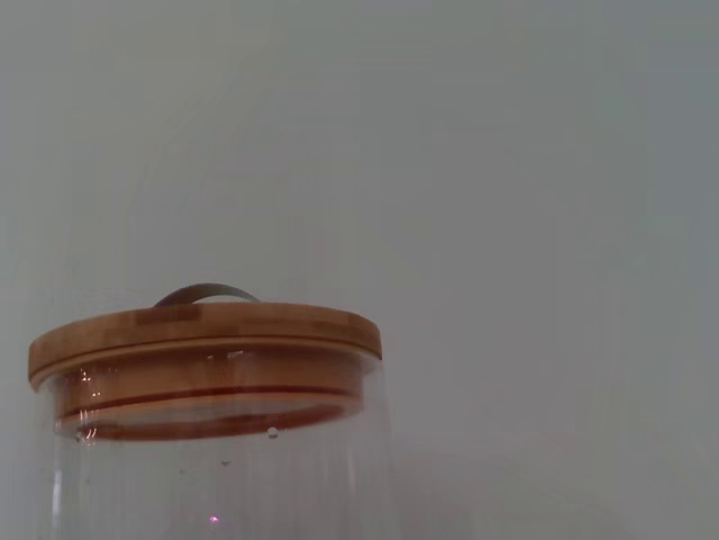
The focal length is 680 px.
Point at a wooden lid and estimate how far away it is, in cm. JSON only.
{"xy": [173, 370], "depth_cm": 24.3}
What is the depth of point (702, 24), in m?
0.34
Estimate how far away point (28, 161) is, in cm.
48.9
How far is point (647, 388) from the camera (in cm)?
35.2
